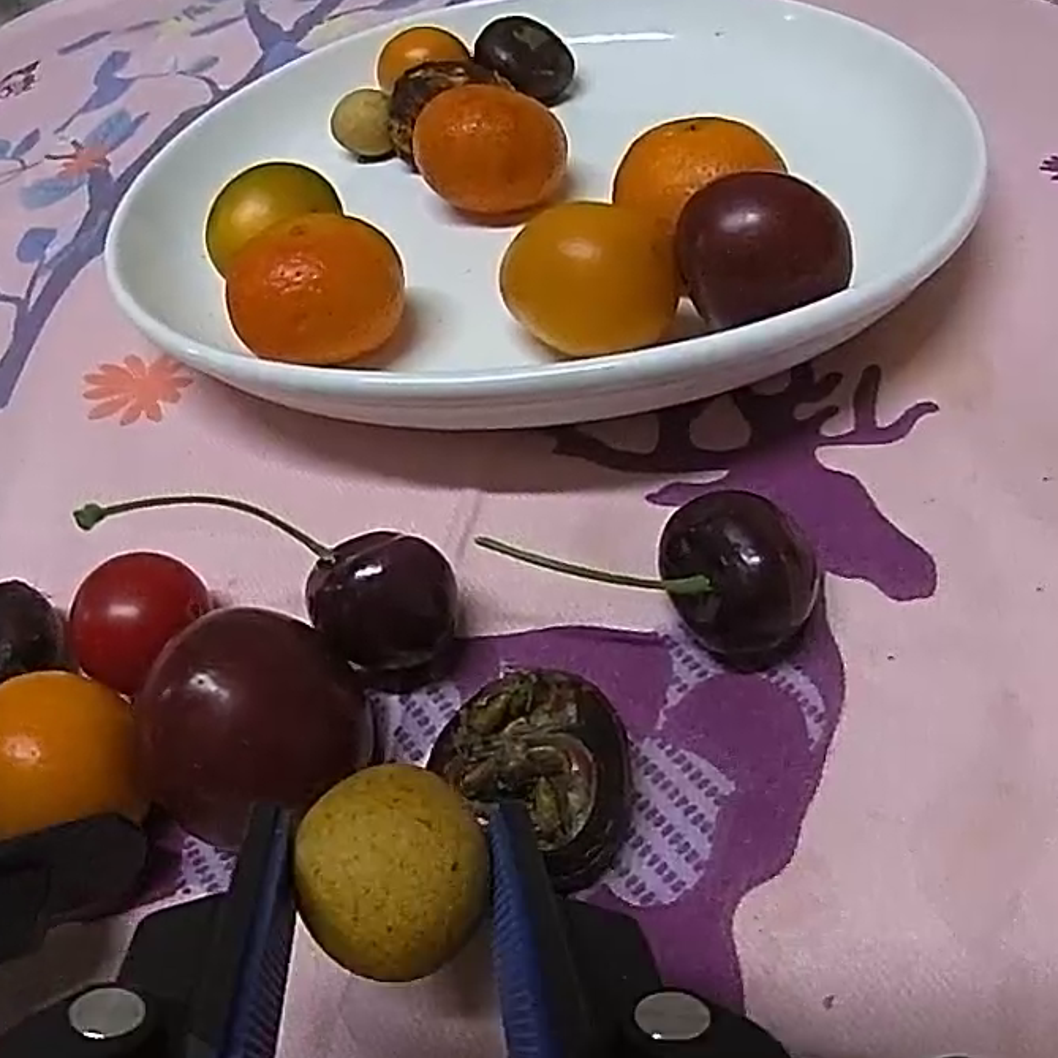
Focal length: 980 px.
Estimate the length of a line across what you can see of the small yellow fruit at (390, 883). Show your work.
Actual size ≈ 2.7 cm
Opposite edges: (390, 763), (390, 982)
Size in pixels = 982 - 763 = 219 px
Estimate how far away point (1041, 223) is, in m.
0.217
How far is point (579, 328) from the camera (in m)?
0.204
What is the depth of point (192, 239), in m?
0.287
